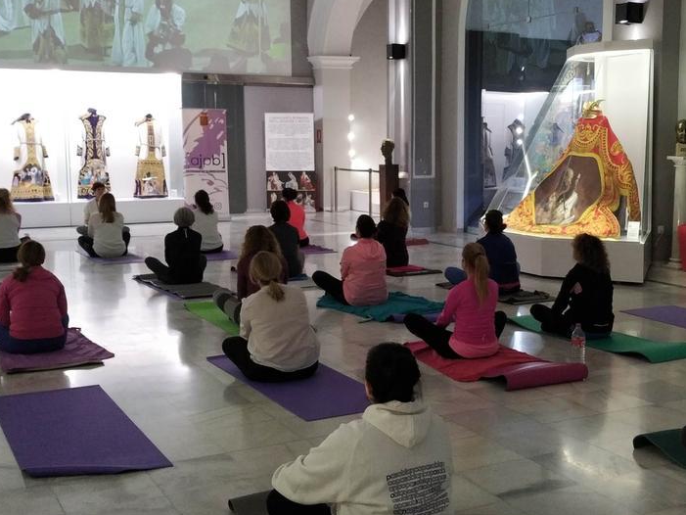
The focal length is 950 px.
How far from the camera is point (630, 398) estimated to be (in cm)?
607

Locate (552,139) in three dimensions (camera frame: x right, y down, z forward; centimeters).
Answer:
(255, -144, 1134)

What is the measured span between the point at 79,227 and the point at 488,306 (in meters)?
9.07

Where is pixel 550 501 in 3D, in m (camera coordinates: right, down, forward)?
(0.98, 1.15, 4.40)

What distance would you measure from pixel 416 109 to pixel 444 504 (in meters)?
13.2

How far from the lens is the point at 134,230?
17.3m

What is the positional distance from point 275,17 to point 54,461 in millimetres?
16392

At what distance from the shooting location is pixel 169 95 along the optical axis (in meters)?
19.1

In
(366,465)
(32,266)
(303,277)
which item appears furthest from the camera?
(303,277)

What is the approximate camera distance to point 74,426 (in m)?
5.68

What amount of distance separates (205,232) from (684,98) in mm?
6600

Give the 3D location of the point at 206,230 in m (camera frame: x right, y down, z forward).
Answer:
(-1.85, -0.37, 13.21)

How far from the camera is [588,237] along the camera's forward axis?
7258 mm

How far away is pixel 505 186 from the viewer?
1187cm

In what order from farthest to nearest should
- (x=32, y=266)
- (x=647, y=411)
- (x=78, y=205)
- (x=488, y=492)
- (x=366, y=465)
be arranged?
(x=78, y=205) > (x=32, y=266) > (x=647, y=411) > (x=488, y=492) > (x=366, y=465)

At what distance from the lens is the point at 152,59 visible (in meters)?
19.0

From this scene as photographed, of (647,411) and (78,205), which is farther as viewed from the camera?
(78,205)

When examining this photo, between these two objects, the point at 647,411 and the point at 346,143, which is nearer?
the point at 647,411

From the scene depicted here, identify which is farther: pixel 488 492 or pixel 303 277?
pixel 303 277

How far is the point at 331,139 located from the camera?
20788 millimetres

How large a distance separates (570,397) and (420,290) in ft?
14.2

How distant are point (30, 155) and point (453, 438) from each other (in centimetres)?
1455

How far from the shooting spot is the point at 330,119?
20628 millimetres
